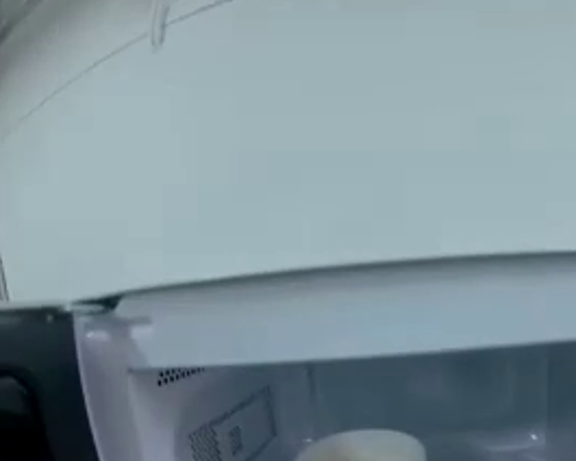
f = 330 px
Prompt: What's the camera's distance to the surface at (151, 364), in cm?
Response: 12.7 cm, roughly.

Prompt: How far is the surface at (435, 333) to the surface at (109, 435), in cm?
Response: It's about 13.7 cm.

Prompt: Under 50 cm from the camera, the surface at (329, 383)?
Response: yes

